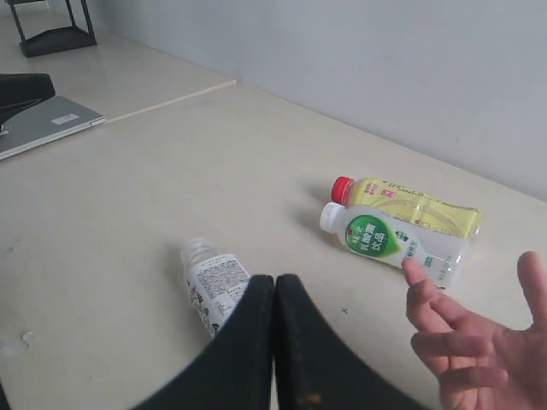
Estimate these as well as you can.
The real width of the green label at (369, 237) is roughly 0.061 m.
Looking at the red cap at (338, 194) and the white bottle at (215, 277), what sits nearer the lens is the white bottle.
